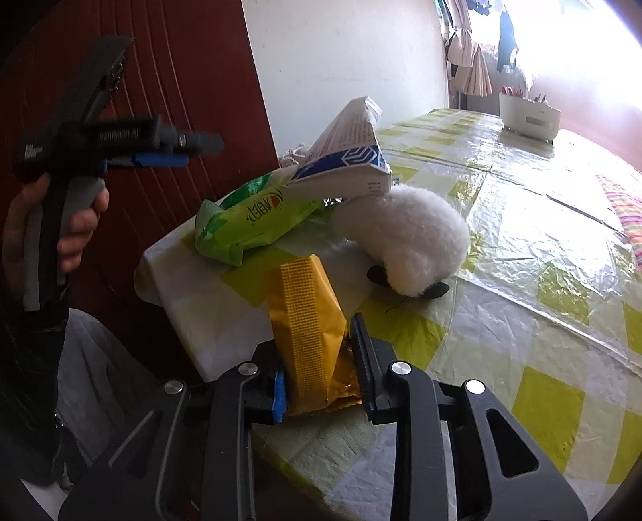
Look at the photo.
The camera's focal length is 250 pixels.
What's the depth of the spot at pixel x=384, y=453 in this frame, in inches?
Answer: 3.3
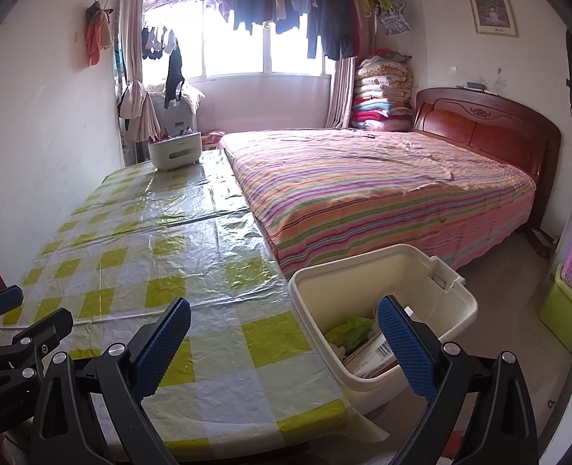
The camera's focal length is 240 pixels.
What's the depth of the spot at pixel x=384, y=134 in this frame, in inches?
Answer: 67.7
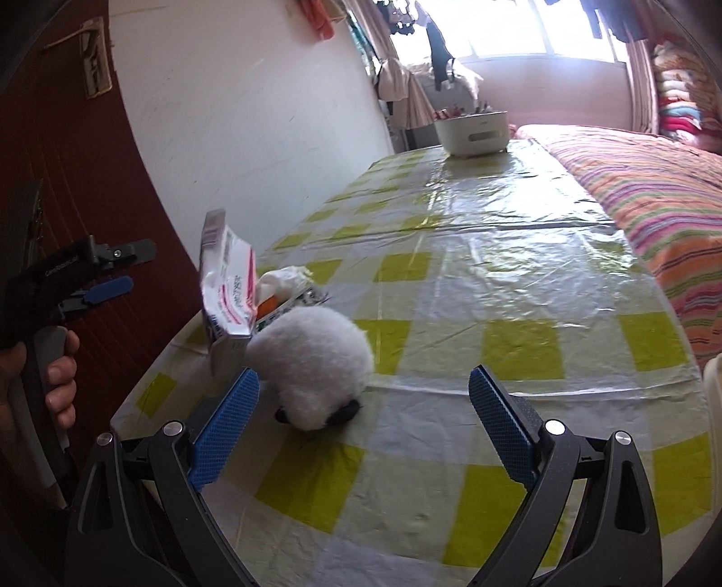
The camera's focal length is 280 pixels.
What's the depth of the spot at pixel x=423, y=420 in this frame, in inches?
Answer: 5.8
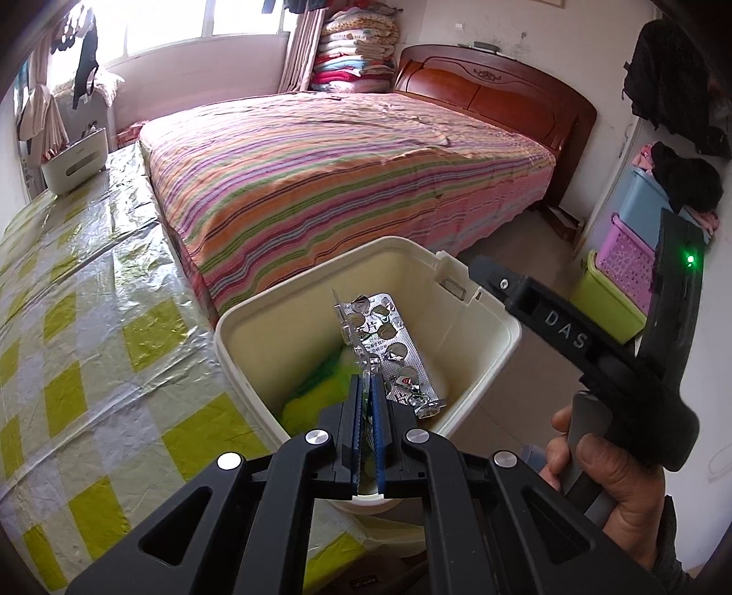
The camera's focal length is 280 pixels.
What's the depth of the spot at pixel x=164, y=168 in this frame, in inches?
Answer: 17.4
